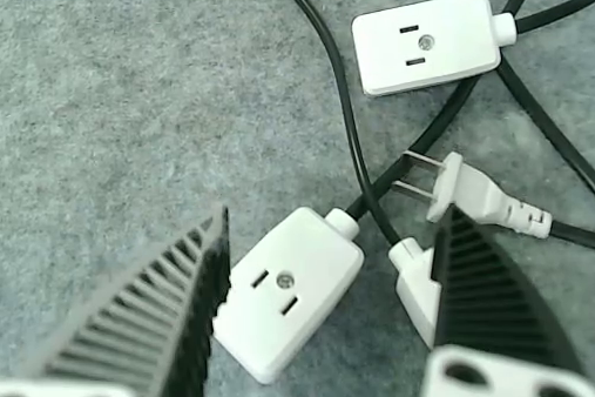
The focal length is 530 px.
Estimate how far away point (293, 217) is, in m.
0.175
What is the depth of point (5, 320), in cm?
18.8
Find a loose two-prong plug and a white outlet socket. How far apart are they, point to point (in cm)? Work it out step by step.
Loose two-prong plug: at (464, 192), depth: about 17.8 cm
White outlet socket: at (288, 293), depth: about 16.0 cm
Offset across the image: about 6.6 cm
Depth offset = 17.8 - 16.0 = 1.8 cm
Distance = sqrt(offset across the image^2 + depth offset^2) = sqrt(6.6^2 + 1.8^2) = 6.8 cm
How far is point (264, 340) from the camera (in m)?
0.154
